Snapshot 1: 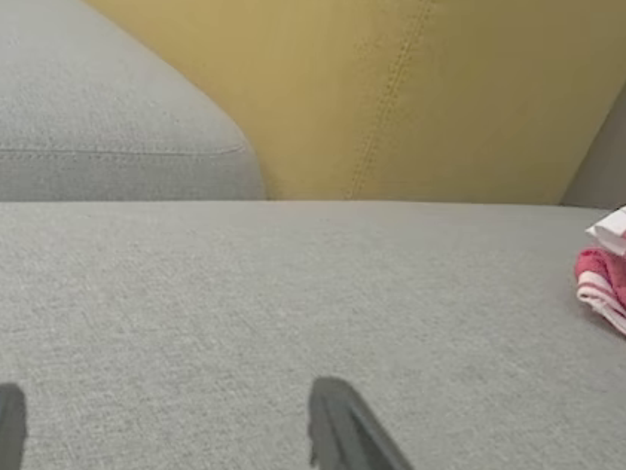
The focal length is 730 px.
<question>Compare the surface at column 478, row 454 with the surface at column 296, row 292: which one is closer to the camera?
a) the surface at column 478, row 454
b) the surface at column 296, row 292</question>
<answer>a</answer>
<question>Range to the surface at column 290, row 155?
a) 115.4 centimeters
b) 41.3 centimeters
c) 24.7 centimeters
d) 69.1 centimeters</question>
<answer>d</answer>
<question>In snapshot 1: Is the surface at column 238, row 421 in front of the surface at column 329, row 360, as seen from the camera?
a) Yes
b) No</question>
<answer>a</answer>
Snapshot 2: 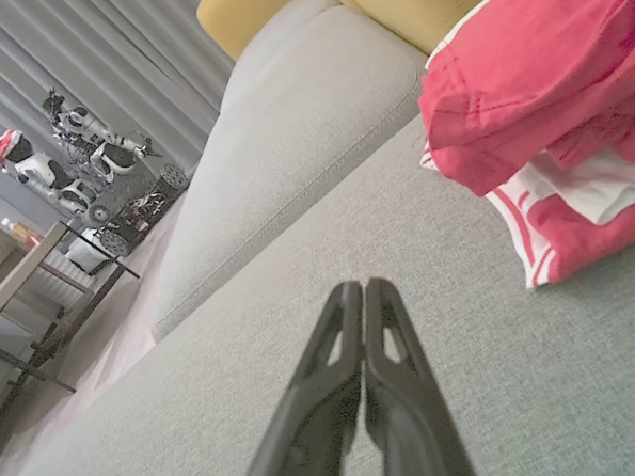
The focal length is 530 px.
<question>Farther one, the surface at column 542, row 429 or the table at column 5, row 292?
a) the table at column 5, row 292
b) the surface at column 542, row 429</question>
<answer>a</answer>
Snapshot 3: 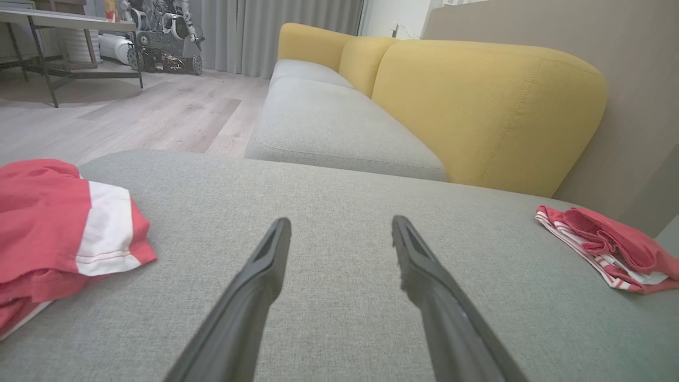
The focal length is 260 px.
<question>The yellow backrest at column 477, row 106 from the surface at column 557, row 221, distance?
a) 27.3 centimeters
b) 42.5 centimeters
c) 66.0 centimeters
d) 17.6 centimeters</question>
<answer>b</answer>
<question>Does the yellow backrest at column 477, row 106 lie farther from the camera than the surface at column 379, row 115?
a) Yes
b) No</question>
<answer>b</answer>
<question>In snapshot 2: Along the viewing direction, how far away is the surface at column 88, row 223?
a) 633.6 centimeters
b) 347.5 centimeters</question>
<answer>b</answer>
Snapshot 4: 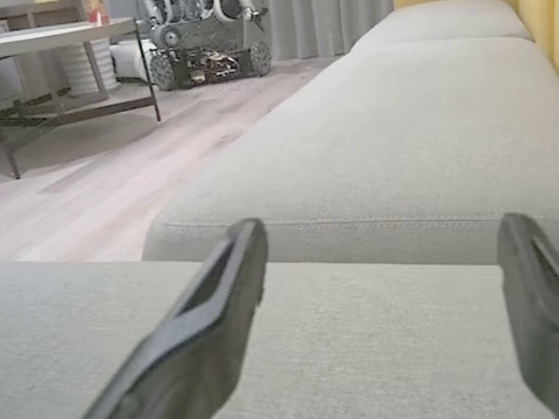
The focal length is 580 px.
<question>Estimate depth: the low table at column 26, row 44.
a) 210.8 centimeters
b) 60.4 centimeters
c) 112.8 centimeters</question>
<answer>a</answer>
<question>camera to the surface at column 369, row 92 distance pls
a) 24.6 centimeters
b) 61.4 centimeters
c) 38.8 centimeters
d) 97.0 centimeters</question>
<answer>d</answer>
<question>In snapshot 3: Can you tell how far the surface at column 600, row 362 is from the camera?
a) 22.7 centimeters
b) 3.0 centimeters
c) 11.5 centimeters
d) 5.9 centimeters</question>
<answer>a</answer>
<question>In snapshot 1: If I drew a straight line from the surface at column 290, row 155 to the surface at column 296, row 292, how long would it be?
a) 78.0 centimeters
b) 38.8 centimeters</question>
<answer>b</answer>
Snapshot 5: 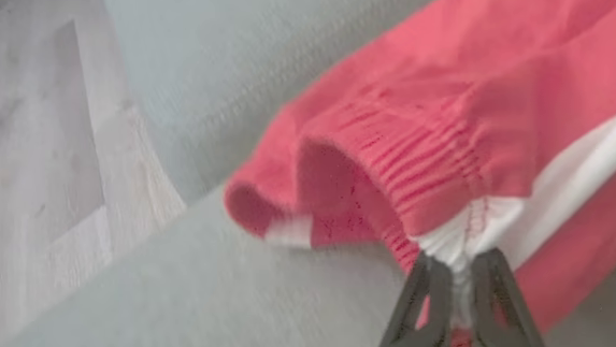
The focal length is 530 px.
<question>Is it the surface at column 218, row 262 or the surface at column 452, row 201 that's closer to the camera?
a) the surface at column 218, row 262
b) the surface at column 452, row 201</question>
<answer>b</answer>
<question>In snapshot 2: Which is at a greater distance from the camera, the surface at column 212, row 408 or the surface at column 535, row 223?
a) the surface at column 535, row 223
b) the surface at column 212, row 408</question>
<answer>b</answer>
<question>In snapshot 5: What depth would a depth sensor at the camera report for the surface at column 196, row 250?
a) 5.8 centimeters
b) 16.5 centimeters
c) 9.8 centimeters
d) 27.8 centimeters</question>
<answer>d</answer>
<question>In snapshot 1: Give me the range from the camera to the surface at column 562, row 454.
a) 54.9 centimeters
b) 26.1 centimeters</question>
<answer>b</answer>
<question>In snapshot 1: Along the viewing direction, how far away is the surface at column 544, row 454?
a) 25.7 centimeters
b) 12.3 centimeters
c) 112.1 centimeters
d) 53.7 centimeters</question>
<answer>a</answer>
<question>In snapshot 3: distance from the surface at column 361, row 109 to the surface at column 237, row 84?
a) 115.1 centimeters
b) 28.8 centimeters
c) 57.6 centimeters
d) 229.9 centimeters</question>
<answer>d</answer>
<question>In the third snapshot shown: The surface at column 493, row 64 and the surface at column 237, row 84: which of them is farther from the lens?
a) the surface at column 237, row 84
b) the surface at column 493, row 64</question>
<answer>a</answer>
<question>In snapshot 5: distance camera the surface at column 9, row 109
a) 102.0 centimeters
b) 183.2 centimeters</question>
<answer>b</answer>
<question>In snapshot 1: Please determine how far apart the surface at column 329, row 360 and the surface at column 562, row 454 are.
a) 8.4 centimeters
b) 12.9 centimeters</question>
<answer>a</answer>
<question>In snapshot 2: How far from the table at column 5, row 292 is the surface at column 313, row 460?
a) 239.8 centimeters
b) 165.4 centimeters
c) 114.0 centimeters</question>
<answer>a</answer>
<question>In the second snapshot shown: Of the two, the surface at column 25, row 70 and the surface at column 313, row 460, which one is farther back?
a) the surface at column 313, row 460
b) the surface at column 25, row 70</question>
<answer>b</answer>
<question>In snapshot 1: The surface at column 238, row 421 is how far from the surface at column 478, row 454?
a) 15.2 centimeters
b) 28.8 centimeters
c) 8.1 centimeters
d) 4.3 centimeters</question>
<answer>c</answer>
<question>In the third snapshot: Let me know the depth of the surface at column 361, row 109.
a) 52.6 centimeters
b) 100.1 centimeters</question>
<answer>b</answer>
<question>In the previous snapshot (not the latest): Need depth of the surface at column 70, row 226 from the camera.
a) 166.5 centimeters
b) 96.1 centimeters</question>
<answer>a</answer>
